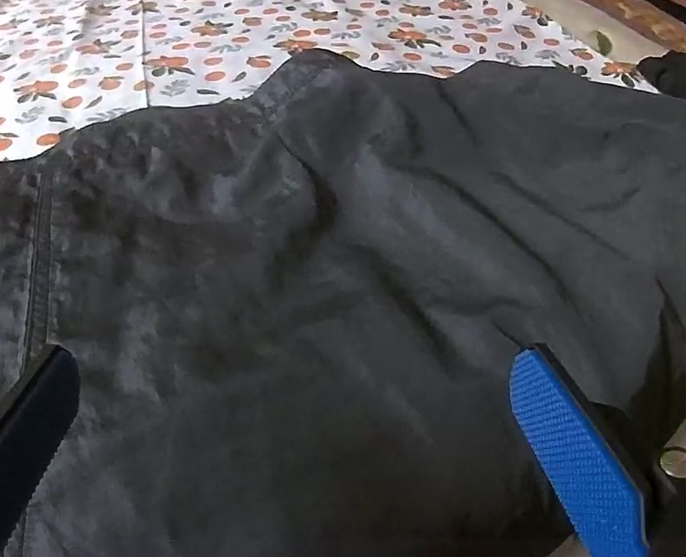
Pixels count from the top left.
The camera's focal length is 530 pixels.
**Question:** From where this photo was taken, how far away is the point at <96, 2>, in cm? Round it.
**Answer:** 67

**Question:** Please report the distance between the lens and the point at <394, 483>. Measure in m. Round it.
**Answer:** 0.15

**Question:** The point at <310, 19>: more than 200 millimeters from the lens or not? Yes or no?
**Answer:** yes

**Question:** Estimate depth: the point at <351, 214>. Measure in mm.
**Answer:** 274

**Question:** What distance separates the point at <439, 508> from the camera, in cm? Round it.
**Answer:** 15

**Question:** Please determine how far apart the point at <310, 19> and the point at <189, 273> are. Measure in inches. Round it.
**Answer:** 19

